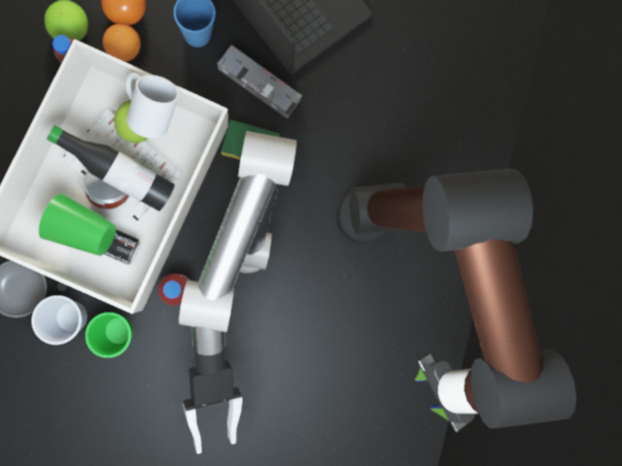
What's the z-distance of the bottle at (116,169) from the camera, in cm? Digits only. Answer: 105.2
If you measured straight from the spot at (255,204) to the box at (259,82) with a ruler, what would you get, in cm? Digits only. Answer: 43.2
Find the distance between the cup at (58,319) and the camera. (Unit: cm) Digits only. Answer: 113.3
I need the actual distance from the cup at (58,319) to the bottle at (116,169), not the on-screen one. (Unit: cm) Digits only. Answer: 32.0
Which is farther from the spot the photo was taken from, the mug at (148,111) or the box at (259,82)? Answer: box
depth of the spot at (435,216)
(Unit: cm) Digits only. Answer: 67.4
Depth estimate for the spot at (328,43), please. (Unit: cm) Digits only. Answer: 123.8
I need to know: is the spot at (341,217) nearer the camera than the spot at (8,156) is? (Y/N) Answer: Y.
